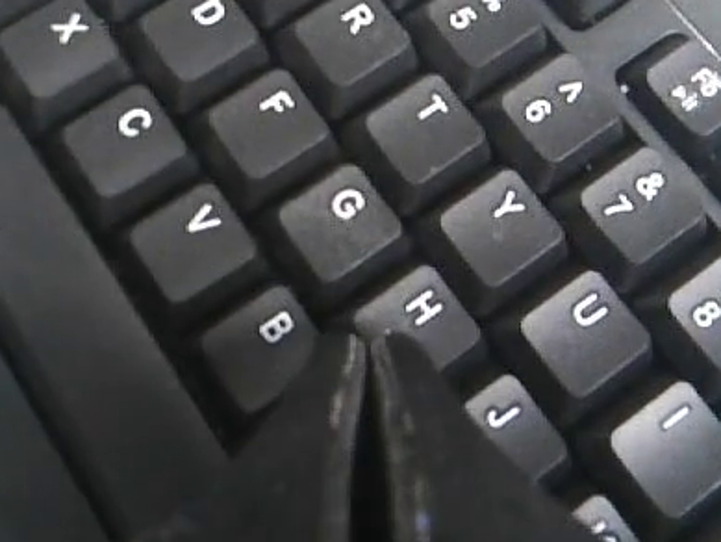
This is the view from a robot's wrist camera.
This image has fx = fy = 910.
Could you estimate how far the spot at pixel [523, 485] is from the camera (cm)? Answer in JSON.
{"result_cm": 8.0}

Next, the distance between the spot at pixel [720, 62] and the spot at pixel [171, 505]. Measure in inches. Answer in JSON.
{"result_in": 4.0}

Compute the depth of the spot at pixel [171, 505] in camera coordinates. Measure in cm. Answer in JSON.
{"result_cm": 12.3}

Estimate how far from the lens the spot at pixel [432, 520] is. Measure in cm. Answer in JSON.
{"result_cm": 7.3}

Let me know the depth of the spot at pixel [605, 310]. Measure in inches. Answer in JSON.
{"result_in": 5.1}

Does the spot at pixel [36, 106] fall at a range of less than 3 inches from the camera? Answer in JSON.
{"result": false}

